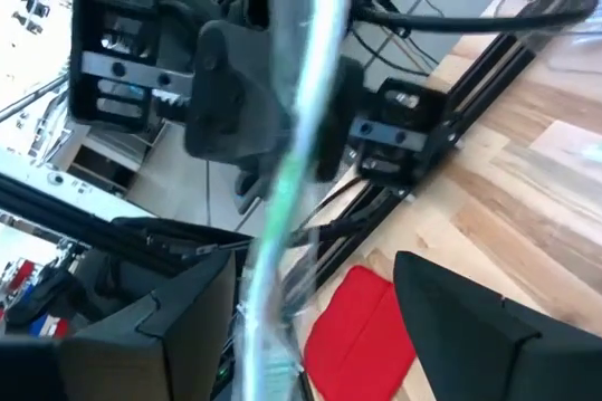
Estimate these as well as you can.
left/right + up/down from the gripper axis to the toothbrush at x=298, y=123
6 mm left; 41 mm up.
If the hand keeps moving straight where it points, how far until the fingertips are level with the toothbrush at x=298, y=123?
Roughly 6 mm.
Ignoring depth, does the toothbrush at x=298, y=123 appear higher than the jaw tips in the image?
Yes.
